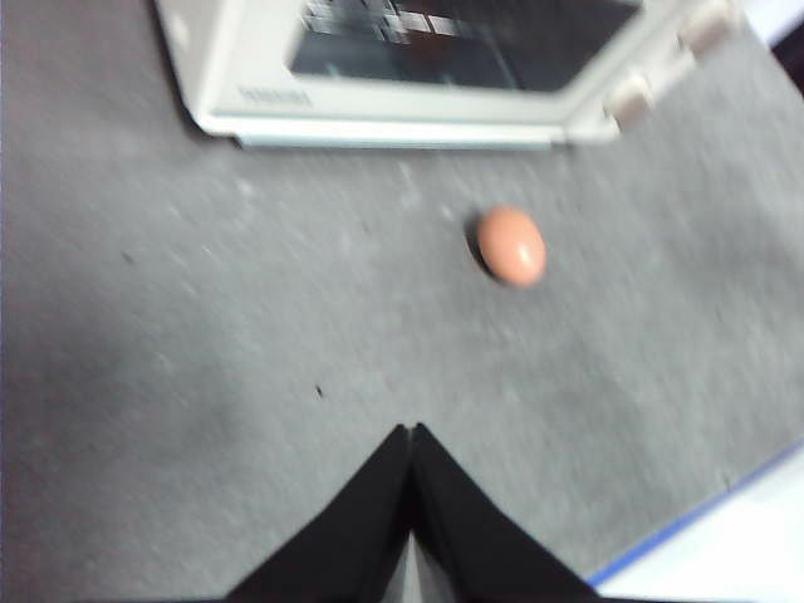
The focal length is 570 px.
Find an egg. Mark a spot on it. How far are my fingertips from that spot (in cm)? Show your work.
Where the fingertips would meet: pixel (416, 439), depth ≈ 12.3 cm
Egg: pixel (509, 238), depth ≈ 41.1 cm
Forward = object depth − fingertip depth = 41.1 − 12.3 = 28.8 cm
Right of the fingertips ≈ 7.0 cm
Down from the fingertips ≈ -7.6 cm
Straight-line distance = √(forward² + right² + down²) = √(28.8² + 7.0² + (-7.6)²) = 30.6 cm
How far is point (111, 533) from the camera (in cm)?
24.9
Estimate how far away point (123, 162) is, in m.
0.329
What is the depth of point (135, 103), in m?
0.351
